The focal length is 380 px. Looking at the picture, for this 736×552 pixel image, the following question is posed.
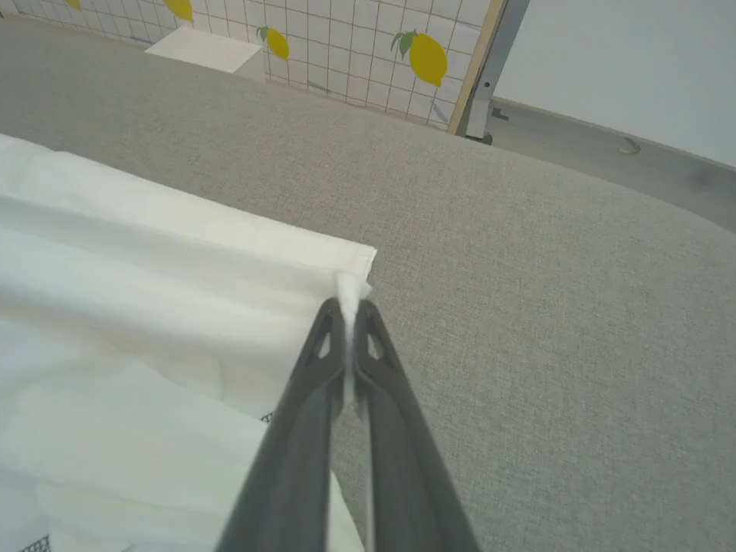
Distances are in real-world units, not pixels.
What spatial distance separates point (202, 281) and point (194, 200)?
0.254ft

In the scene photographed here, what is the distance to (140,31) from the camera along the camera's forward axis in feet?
2.973

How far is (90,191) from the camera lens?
0.227m

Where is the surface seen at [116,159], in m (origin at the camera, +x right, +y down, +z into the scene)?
(-0.193, -0.090, 0.274)

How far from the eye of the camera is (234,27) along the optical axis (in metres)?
0.832

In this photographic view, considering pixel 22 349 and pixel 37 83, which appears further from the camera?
pixel 37 83

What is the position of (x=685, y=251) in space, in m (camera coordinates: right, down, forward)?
(0.250, -0.019, 0.315)

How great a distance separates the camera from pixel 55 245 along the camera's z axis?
19.1 cm

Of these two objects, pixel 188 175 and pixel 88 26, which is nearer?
pixel 188 175

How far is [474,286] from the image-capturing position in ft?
0.836

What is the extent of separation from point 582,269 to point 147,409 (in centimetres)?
28.5

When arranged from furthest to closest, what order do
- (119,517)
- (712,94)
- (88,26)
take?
1. (88,26)
2. (712,94)
3. (119,517)

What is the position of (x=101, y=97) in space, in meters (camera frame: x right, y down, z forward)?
(-0.241, -0.162, 0.319)

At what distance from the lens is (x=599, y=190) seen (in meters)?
0.348

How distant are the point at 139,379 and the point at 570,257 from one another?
28.5 centimetres

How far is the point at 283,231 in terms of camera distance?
0.767 feet

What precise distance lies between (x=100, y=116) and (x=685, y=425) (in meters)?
0.471

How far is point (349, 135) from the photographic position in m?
0.332

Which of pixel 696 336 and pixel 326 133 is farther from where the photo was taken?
pixel 326 133

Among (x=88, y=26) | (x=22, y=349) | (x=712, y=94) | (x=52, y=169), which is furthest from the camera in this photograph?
(x=88, y=26)

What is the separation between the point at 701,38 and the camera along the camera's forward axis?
29.19 inches

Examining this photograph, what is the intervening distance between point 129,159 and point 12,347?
164mm

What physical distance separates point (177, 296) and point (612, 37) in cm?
97.3
